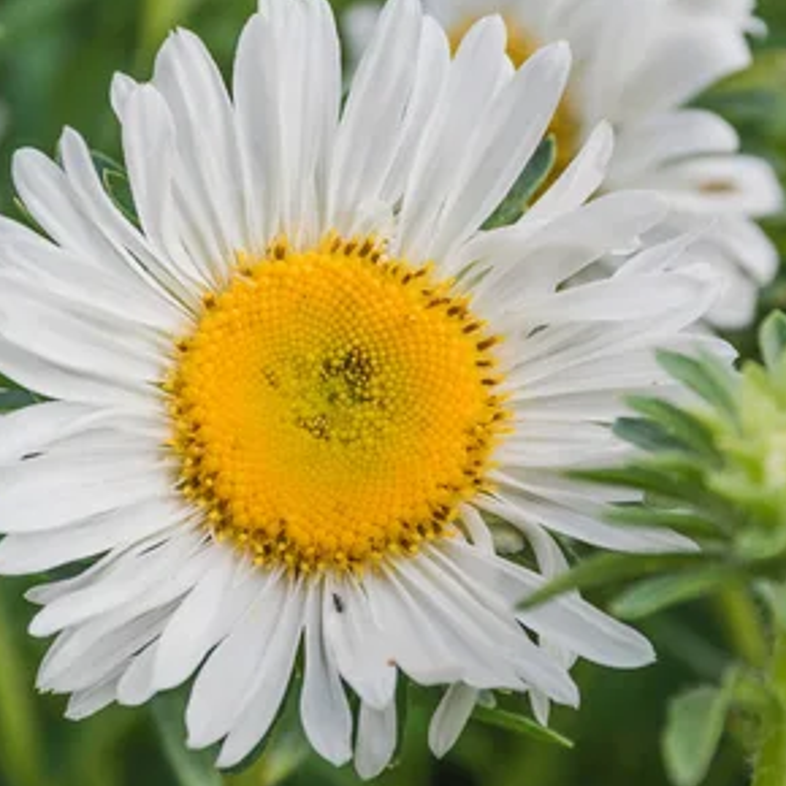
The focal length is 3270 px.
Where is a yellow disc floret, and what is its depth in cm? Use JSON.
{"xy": [334, 407], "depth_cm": 25.5}
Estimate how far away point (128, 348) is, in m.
0.252
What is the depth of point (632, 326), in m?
0.246
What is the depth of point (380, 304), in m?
0.257
